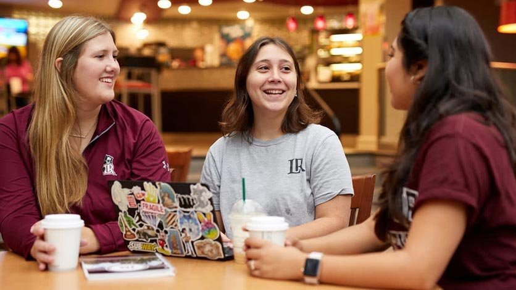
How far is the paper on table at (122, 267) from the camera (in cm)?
143.6
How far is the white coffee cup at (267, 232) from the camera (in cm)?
139.3
